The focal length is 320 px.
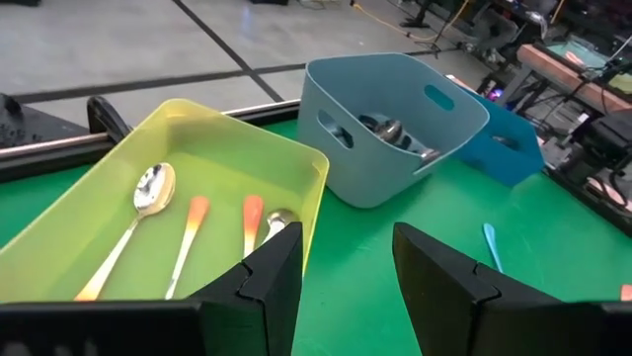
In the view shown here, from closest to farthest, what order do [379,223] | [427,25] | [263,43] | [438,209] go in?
1. [379,223]
2. [438,209]
3. [263,43]
4. [427,25]

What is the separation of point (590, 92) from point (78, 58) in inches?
102.61

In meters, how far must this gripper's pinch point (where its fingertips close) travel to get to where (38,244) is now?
0.231

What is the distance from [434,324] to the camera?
76 millimetres

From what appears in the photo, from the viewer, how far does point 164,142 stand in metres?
0.348

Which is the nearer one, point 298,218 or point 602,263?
point 298,218

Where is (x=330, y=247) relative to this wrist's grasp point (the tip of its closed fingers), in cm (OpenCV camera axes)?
(0.2, 5.6, 24.9)

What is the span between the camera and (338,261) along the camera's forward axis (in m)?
0.348

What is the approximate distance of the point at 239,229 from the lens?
0.332 m

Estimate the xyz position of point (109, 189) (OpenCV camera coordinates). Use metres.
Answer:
(-0.183, 0.007, 0.276)

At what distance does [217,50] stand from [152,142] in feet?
6.850

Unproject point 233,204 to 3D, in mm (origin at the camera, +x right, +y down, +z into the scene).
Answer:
(-94, 26, 352)

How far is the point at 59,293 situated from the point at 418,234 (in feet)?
0.893

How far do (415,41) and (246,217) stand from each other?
394.9 centimetres

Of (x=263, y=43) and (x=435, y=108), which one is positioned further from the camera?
(x=263, y=43)

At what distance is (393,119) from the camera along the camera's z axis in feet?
1.745

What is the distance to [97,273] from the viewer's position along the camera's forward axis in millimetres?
252

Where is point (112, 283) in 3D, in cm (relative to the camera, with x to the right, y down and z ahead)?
(-16.7, 8.2, 25.5)

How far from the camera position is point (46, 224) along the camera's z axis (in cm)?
21.8

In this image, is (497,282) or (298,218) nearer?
(497,282)

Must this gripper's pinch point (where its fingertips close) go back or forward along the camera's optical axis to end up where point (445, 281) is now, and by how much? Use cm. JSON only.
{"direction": "back", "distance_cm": 3.9}

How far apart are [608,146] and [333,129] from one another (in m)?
0.565

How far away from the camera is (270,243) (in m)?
0.087

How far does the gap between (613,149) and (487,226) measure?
0.342 m

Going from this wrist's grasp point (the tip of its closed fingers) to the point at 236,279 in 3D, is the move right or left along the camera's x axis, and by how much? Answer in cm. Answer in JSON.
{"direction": "left", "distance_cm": 2.7}

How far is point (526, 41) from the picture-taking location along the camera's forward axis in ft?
11.426

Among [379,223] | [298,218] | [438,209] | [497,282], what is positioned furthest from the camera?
[438,209]
